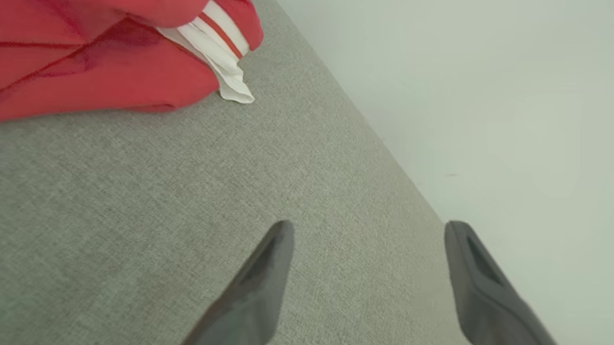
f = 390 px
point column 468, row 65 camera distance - 0.516m
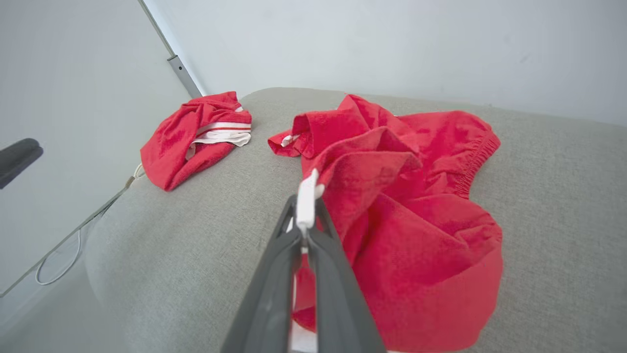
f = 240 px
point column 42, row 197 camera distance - 0.708m
